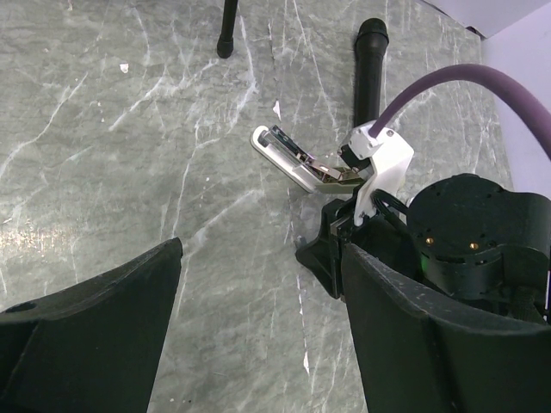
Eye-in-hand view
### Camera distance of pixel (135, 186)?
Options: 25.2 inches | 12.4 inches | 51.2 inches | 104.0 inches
12.4 inches

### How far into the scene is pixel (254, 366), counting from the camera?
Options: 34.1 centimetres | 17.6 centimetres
34.1 centimetres

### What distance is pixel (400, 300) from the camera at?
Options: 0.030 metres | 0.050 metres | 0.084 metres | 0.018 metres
0.084 metres

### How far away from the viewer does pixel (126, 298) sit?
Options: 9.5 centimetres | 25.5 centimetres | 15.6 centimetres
9.5 centimetres

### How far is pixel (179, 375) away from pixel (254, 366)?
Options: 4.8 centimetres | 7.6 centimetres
7.6 centimetres

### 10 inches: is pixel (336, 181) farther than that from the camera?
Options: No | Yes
Yes

